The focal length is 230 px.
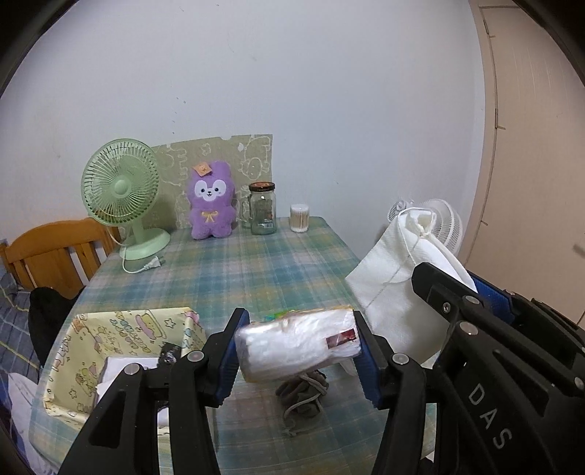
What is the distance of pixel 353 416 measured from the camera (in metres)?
0.215

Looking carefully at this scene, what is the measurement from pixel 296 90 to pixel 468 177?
947 mm

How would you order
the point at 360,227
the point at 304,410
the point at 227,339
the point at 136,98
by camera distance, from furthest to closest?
the point at 360,227 → the point at 136,98 → the point at 304,410 → the point at 227,339

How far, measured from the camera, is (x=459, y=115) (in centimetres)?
67.5

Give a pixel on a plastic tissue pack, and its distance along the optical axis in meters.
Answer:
(296, 344), 0.084 meters

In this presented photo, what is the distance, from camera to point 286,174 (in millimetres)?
681

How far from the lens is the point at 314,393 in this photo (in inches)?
8.65

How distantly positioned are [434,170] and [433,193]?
0.351 feet

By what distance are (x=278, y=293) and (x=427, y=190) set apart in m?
0.823

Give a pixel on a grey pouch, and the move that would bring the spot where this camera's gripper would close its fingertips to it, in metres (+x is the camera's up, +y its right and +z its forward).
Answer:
[304, 395], offset (-0.119, 0.010, 0.084)

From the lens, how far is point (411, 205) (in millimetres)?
666

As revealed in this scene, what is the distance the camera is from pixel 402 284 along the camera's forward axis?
0.124 metres

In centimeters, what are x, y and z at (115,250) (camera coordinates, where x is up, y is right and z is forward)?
(1.7, -56.4, 54.1)

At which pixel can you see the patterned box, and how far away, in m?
(121, 329), 0.218 m

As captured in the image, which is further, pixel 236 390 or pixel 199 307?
pixel 199 307

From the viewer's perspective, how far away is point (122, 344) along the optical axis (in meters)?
0.227

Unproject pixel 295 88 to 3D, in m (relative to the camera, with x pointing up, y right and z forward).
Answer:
(0.506, 0.001, 0.542)

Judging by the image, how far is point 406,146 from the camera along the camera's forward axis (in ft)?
2.346

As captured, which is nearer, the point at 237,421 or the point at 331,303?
the point at 237,421

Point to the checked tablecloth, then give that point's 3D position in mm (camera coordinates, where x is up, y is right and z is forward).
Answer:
[238,270], at (-33, -123, 477)

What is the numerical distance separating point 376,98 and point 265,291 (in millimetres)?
724
